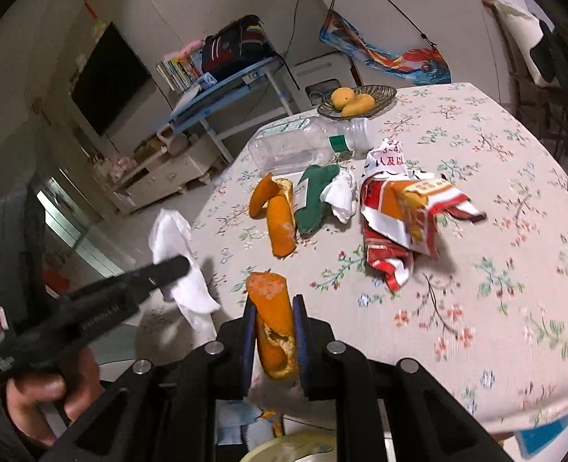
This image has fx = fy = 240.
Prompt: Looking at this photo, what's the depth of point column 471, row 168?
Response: 17.5cm.

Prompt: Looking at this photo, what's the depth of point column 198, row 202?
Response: 152.5cm.

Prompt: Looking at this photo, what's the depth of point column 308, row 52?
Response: 109.0cm.

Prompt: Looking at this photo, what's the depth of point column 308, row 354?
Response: 7.4cm.

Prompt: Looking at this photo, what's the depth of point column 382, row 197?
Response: 16.1cm.

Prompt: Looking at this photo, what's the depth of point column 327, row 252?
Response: 19.4cm.

